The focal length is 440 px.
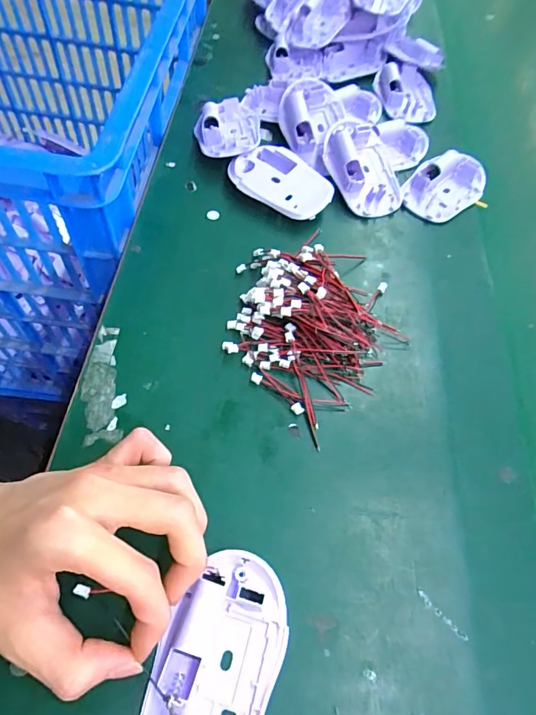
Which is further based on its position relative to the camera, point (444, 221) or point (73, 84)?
point (73, 84)

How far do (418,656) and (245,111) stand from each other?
463 mm

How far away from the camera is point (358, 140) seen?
1.294 ft

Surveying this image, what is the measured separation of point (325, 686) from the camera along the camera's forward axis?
22.1cm

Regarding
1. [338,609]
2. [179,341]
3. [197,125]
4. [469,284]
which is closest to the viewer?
[338,609]

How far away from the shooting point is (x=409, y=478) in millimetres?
277

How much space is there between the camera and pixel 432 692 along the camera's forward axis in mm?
222

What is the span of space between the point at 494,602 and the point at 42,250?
41.1 cm

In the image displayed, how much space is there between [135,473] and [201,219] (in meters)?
0.231

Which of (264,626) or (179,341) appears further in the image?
(179,341)

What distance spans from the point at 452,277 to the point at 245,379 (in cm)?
19.2

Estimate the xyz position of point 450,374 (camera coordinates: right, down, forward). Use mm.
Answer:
(134, 12, 322)

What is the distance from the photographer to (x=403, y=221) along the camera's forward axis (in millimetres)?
389

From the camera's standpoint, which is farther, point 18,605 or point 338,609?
point 338,609

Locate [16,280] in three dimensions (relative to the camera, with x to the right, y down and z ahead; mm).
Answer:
(-236, -72, 411)

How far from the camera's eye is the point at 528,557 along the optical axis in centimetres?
25.8

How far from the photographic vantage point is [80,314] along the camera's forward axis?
0.451 m

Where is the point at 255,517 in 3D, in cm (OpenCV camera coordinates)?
(-0.7, 9.3, 25.6)

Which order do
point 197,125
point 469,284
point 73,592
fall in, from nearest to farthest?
point 73,592, point 469,284, point 197,125

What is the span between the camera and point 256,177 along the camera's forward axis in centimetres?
38.2

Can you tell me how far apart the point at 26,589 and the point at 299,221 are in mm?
310

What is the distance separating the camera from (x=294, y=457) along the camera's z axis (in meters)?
0.279

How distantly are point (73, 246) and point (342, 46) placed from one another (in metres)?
0.369
